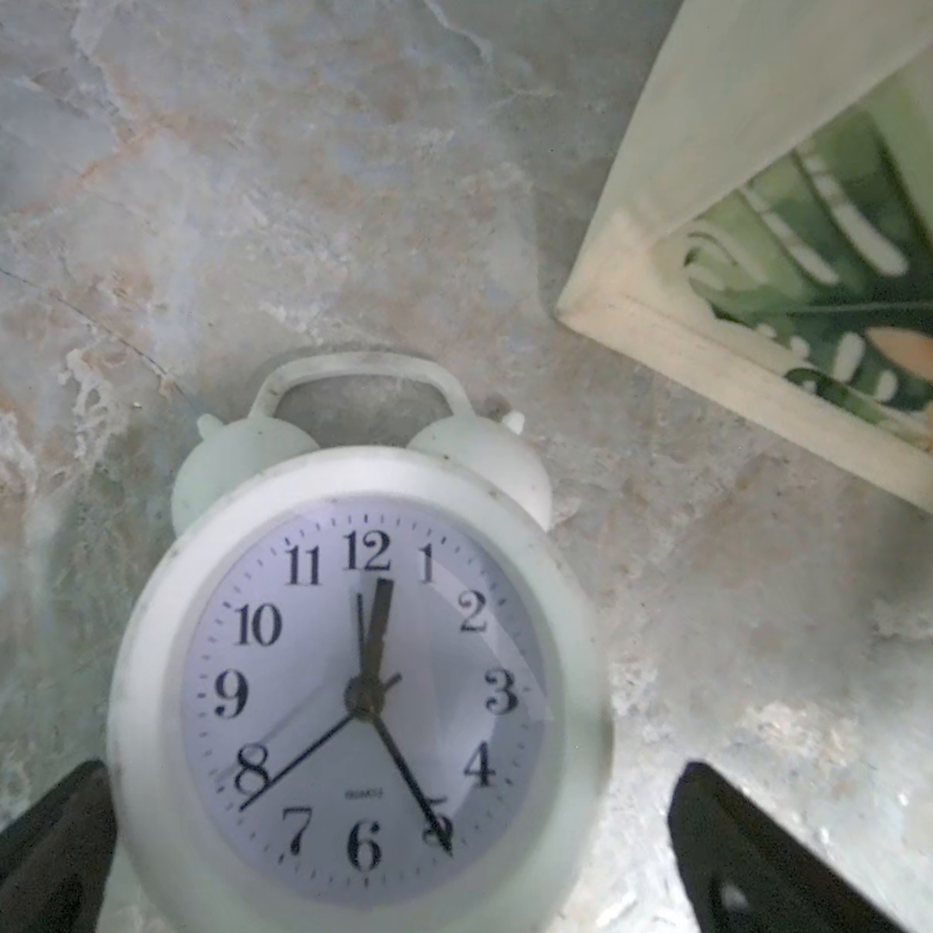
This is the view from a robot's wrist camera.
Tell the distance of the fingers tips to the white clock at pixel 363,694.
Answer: 13 millimetres
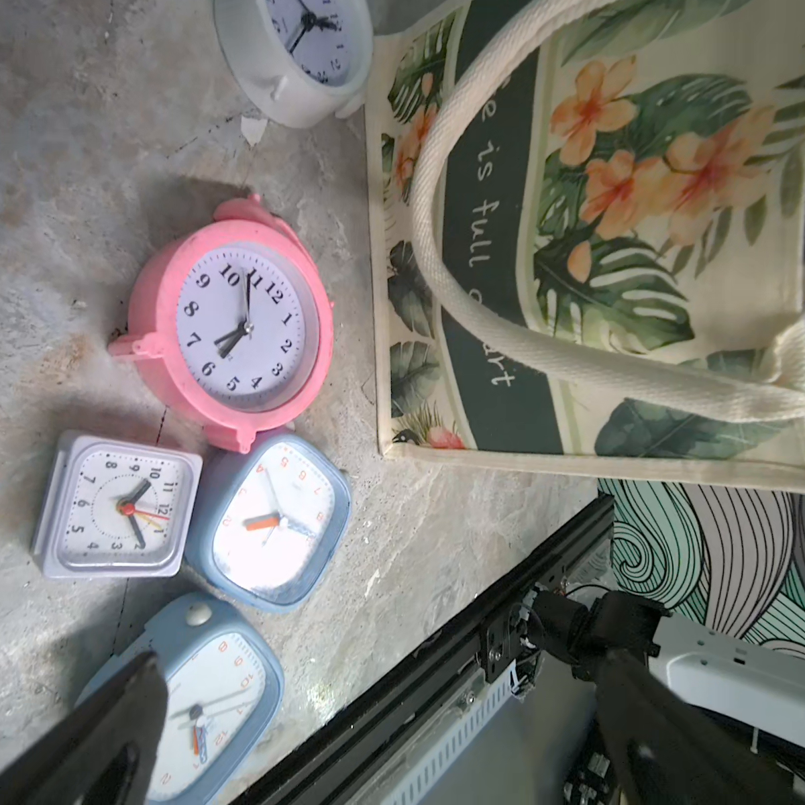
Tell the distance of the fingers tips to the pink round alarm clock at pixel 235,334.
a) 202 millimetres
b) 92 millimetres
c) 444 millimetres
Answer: a
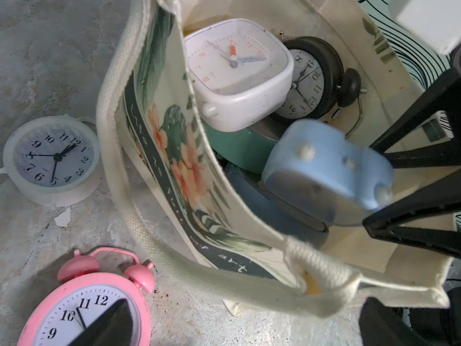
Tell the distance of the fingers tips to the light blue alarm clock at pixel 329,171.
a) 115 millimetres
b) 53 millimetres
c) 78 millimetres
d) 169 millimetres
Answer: a
